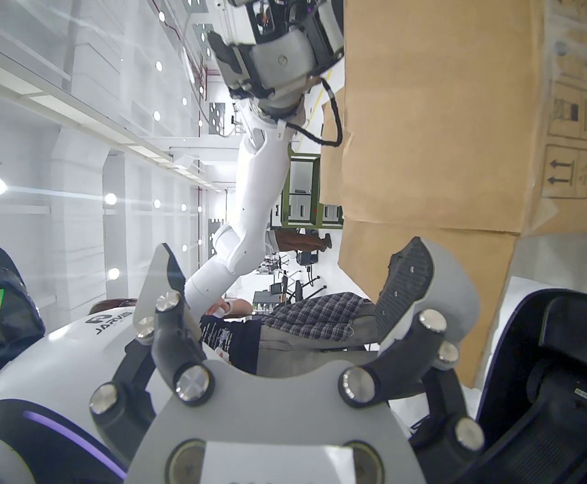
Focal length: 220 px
What's the distance between pixel column 437, row 253 and pixel column 155, row 16 in cm? Just the number.
=> 737.2
What distance separates pixel column 85, row 331 from the camera in cm? Just the number.
=> 29.9
what depth is pixel column 445, row 415 at
Measure in cm. Just the number.
=> 6.1
For this image, determine the depth of pixel column 423, row 279. Measure in cm. Just the number.
=> 7.4
Tell me the distance from the viewpoint to pixel column 146, row 3. Measure in cm. Just the number.
=> 424.7
